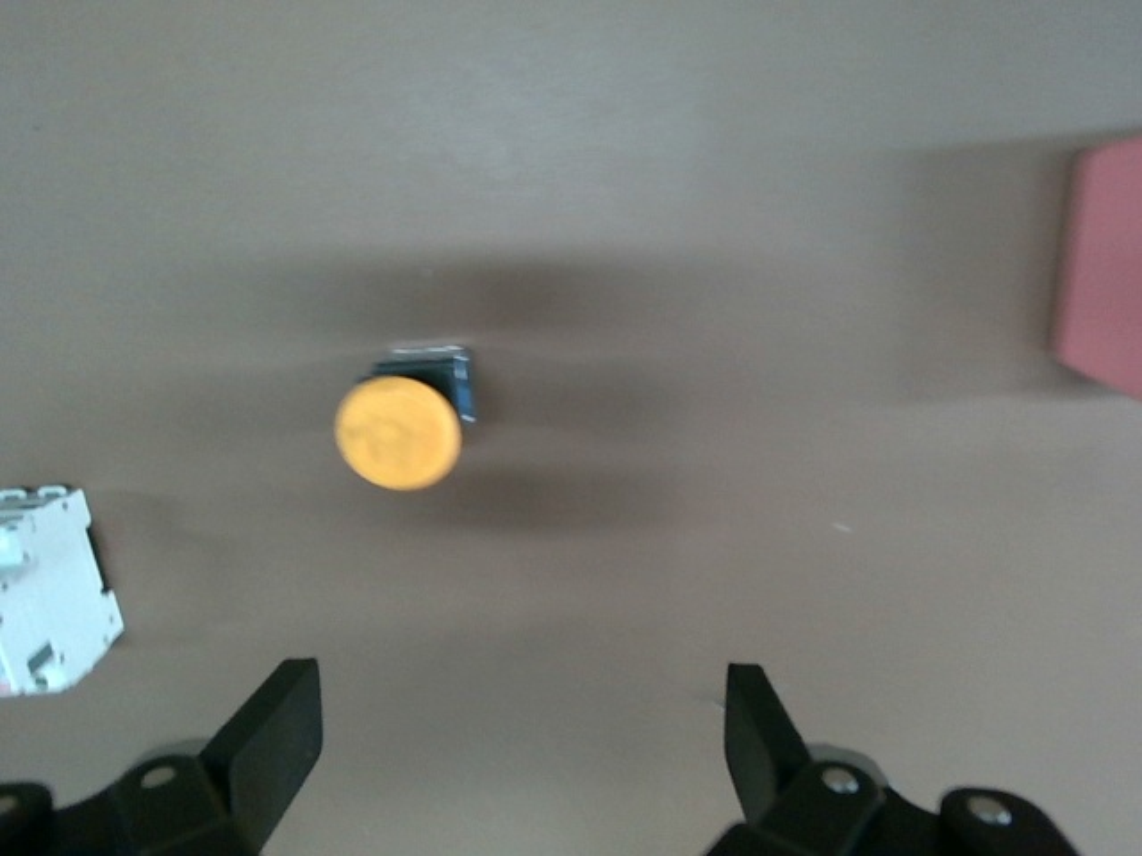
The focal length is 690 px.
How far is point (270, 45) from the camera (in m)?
0.260
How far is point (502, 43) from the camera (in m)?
0.265
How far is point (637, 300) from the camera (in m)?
0.298
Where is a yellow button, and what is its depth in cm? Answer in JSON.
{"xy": [398, 428], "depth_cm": 22.5}
